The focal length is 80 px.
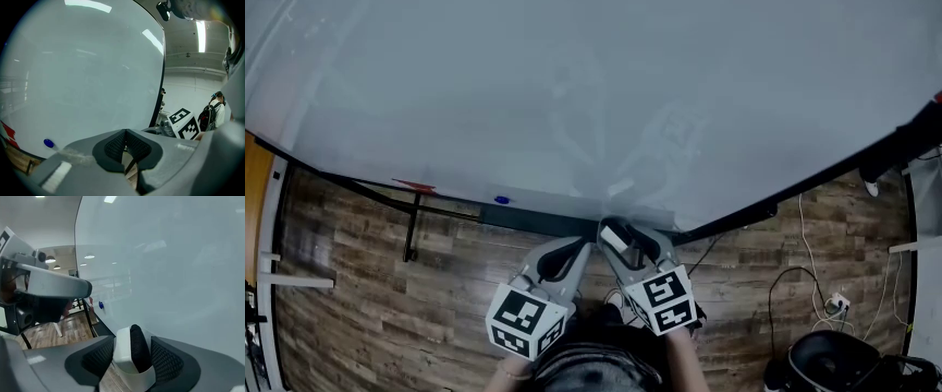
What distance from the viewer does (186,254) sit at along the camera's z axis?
2.39 inches

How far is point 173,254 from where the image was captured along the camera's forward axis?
0.07 metres

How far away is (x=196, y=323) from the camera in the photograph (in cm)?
6.2

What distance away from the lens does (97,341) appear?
0.08 m

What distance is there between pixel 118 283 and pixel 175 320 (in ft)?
0.42

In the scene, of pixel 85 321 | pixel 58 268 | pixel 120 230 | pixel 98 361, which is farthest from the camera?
pixel 58 268

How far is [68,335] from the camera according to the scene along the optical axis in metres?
1.68

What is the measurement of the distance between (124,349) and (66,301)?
107 millimetres

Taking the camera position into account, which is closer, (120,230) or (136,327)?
(136,327)

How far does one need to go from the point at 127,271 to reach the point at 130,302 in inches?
2.19

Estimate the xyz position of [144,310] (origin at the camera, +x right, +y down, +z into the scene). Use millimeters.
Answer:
(34, 25, 125)

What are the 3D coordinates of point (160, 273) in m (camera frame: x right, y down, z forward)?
(0.044, -0.024, 0.090)

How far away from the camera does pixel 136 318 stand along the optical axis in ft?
0.48

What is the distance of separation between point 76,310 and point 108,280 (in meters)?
2.89

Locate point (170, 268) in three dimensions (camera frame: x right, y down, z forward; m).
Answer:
(0.050, -0.027, 0.078)

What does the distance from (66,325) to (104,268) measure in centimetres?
253.7

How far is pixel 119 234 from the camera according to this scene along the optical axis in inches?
5.64

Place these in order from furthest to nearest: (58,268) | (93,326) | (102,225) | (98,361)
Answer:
(58,268) > (93,326) > (102,225) > (98,361)

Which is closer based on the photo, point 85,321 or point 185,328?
point 185,328

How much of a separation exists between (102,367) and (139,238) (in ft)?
0.54

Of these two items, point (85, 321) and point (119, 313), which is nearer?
point (119, 313)

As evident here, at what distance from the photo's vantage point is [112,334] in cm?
27.7

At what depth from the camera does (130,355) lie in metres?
0.08
